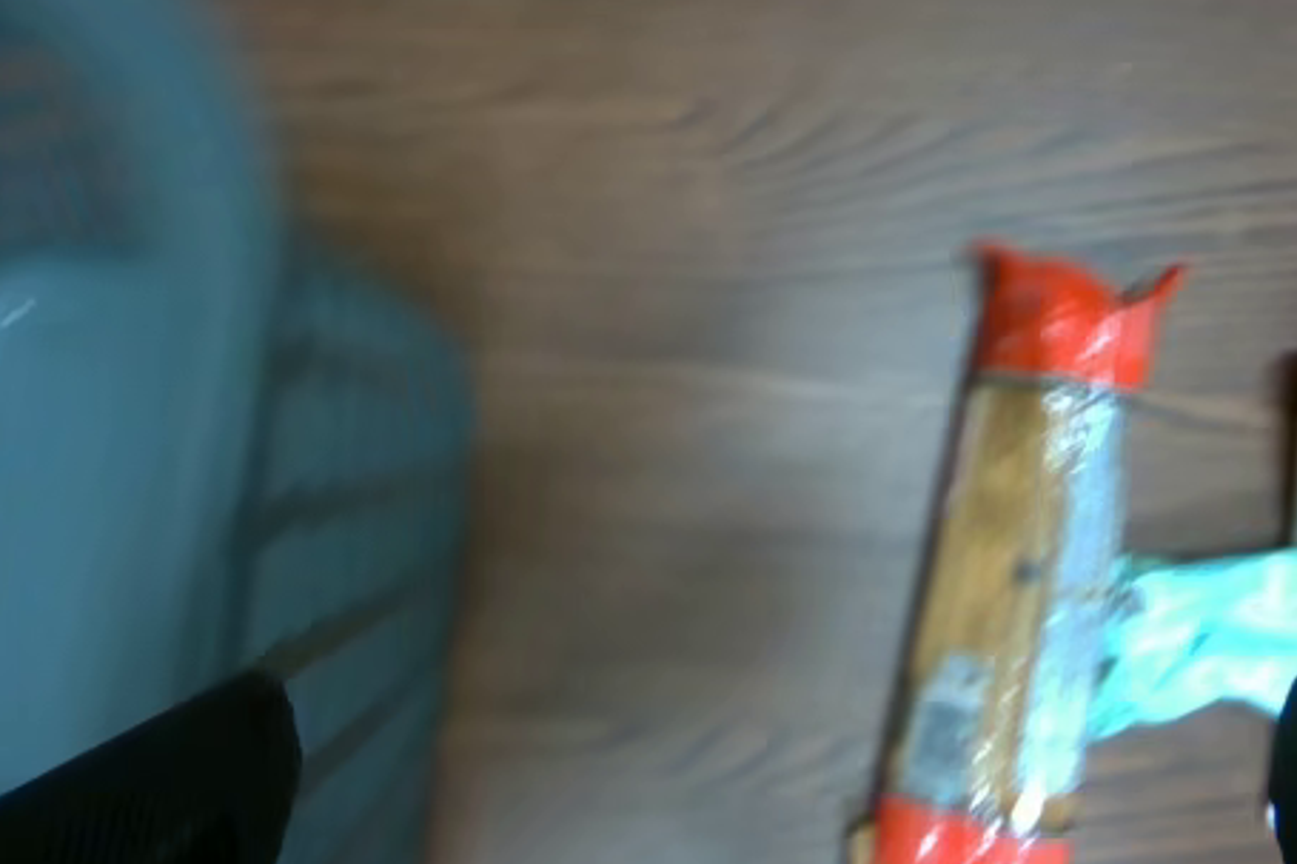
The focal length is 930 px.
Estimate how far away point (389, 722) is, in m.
0.413
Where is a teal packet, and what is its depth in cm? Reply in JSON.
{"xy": [1227, 623], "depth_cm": 38.6}
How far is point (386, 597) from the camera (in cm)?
41.5
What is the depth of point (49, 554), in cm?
39.2
